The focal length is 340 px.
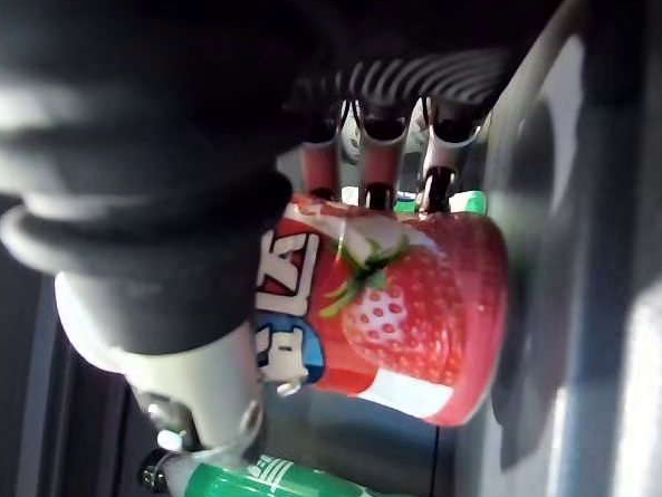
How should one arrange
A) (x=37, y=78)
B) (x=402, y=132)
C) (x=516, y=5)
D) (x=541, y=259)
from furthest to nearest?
1. (x=402, y=132)
2. (x=541, y=259)
3. (x=516, y=5)
4. (x=37, y=78)

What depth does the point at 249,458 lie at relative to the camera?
0.086 metres

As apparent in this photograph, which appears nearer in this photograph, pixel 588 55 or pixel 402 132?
pixel 588 55

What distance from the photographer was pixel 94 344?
0.302ft

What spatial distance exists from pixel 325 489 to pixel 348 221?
204 mm

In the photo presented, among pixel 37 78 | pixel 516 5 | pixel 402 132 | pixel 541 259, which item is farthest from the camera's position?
pixel 402 132

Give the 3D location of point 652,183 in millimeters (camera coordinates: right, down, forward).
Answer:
(46, -9, 50)

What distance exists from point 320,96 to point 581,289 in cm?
7.5

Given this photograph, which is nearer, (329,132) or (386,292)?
(386,292)

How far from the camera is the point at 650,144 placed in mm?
51

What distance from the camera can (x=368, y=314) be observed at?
3.74 inches

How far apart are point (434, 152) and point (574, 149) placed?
63 millimetres

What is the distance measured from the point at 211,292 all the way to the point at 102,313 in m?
0.020

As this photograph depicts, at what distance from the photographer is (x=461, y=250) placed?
3.83 inches

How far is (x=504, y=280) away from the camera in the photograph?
0.308 ft

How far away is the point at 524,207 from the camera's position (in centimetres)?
11.8

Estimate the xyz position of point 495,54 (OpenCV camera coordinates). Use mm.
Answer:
(36, -43, 77)

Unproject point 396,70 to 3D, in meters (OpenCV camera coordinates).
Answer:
(0.016, -0.042, 0.083)

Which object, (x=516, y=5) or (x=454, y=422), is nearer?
(x=516, y=5)

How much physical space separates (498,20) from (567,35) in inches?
1.37

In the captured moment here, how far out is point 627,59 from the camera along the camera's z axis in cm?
5.9

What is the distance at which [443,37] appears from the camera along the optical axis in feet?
0.230

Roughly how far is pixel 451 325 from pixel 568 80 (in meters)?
0.068
